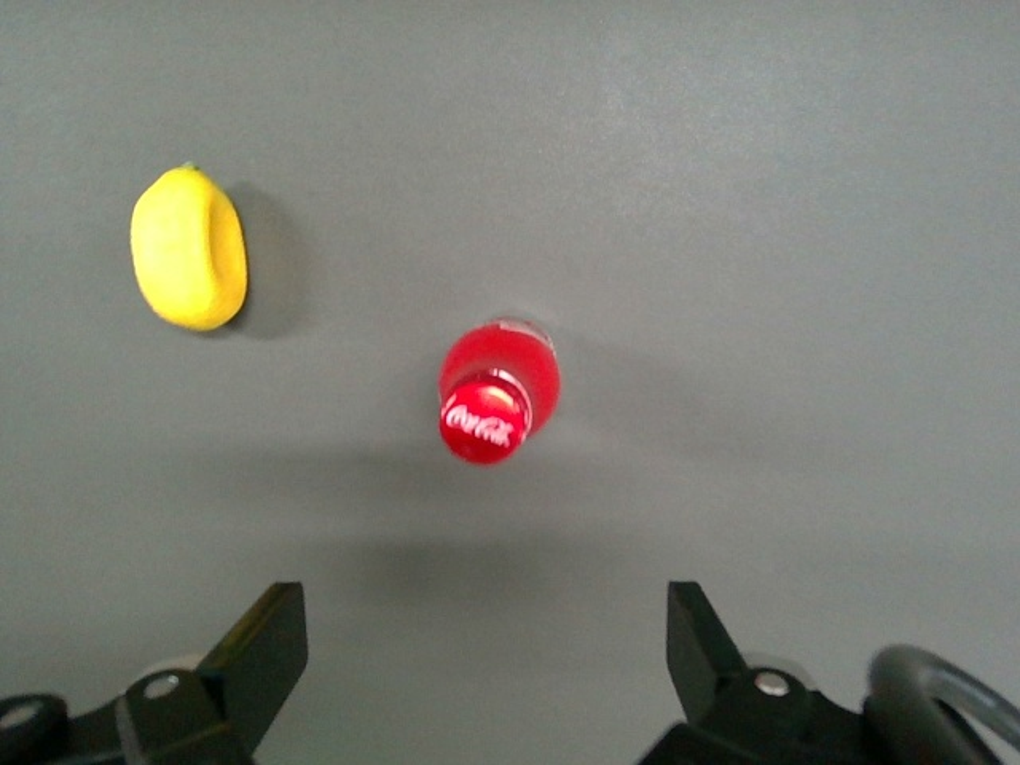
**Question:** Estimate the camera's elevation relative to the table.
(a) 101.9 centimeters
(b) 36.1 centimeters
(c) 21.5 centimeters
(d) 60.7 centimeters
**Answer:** (b)

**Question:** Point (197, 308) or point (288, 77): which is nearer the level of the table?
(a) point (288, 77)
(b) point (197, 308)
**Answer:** (a)

